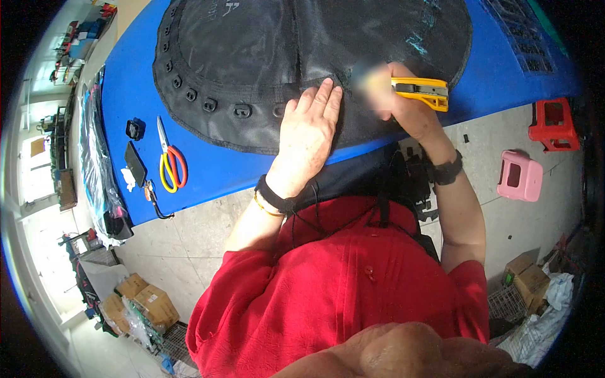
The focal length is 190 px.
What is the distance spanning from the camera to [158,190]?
1.510 feet

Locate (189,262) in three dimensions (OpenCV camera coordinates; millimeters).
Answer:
(-1110, 781, 1588)

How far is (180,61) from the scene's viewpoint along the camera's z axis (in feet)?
1.171

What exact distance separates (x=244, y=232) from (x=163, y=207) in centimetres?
33.9

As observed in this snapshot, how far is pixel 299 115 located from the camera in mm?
265

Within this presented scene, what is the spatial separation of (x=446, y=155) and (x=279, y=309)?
11.88 inches

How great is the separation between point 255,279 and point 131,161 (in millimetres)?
614

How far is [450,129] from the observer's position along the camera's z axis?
831 mm

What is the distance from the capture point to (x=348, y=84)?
292 millimetres

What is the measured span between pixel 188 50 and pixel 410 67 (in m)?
0.513

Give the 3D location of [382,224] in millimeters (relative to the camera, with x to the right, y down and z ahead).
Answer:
(160, 79, 350)

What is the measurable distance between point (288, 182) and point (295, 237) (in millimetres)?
139

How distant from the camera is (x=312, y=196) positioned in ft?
1.361

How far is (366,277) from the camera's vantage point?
19.9cm

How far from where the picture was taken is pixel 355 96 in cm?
29.3

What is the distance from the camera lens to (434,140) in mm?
223

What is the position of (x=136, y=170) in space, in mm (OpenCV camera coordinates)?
(-547, -46, 475)
